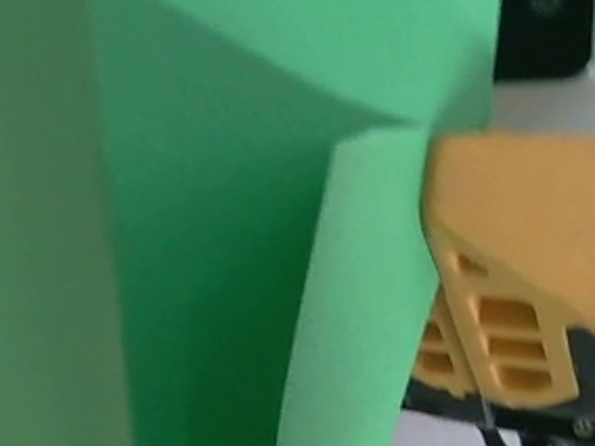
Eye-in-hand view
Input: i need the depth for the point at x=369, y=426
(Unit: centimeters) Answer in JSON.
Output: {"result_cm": 11.6}
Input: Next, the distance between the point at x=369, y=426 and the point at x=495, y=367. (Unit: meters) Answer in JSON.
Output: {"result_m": 0.055}
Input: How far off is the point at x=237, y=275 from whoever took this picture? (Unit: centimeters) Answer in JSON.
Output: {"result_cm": 9.0}
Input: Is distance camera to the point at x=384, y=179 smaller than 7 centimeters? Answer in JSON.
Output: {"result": false}
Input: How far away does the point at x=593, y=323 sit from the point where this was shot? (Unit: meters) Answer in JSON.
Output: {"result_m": 0.140}
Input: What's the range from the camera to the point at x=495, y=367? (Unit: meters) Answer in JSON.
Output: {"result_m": 0.163}
